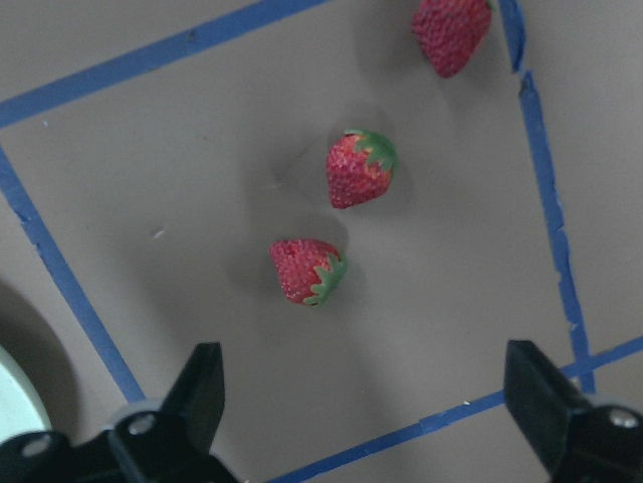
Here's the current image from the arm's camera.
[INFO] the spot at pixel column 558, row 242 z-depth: 0.25 m
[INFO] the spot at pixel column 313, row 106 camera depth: 0.21 m
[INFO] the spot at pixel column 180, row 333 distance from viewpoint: 0.24 m
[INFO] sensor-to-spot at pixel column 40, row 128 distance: 0.20 m
